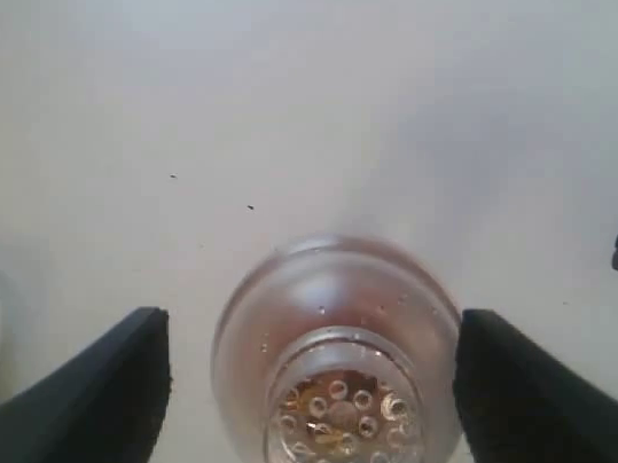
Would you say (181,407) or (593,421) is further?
(181,407)

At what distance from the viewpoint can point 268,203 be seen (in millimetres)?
374

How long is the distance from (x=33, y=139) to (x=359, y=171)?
226 mm

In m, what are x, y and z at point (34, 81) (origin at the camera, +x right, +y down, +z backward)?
(-0.196, -0.107, -0.399)

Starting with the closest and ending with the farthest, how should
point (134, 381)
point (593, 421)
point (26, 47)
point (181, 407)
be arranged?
point (593, 421)
point (134, 381)
point (181, 407)
point (26, 47)

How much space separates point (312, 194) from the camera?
37.5cm

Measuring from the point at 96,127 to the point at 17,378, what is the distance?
6.62 inches

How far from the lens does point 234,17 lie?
40.7 centimetres

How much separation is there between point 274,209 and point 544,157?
183mm

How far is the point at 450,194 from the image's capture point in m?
0.37

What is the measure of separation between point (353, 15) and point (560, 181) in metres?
0.18

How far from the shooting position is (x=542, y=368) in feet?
0.30

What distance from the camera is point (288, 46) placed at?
40.0cm

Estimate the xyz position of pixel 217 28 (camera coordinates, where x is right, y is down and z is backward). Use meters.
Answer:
(-0.067, -0.149, -0.405)

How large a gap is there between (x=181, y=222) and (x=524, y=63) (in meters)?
0.26

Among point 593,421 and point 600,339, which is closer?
point 593,421

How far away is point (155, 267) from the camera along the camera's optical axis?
1.202 ft

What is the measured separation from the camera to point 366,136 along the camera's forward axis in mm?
383

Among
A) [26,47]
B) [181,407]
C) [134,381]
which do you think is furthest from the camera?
[26,47]

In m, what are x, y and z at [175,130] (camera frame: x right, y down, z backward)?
(-0.092, -0.071, -0.388)

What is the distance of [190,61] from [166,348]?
0.32 meters

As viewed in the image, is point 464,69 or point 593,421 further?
point 464,69

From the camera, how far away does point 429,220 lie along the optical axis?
370 millimetres
